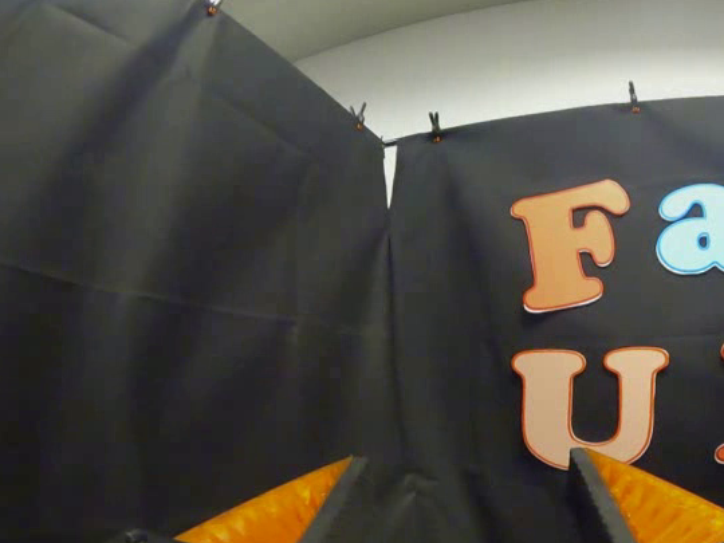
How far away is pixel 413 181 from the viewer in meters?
1.133

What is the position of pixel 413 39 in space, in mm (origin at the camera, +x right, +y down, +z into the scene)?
(215, -1488, 2096)

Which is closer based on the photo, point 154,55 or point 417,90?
point 154,55

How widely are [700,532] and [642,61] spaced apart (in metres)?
2.122

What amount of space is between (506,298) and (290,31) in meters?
2.424

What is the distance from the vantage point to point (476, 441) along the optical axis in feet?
2.885

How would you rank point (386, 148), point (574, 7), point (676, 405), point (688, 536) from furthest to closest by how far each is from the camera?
1. point (574, 7)
2. point (386, 148)
3. point (676, 405)
4. point (688, 536)

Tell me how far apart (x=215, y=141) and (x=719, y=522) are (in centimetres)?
73.1

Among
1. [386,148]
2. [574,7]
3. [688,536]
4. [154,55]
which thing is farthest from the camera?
[574,7]

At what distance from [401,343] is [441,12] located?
7.135ft

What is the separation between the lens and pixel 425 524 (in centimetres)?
81.1

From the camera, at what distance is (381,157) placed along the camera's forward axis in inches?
45.96

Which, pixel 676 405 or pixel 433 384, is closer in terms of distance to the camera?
pixel 676 405

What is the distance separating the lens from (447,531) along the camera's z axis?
80.3cm

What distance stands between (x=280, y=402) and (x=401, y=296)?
434 mm

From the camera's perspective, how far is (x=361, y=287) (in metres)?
0.987

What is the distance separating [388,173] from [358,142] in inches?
6.52

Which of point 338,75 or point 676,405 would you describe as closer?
point 676,405

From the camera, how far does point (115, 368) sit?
0.464m

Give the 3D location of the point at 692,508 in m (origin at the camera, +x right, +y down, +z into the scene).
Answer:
(0.084, 0.078, 0.074)

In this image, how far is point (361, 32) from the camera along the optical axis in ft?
7.570

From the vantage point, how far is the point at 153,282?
53.6 cm

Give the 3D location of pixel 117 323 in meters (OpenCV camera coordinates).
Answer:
(-0.316, 0.074, 0.477)
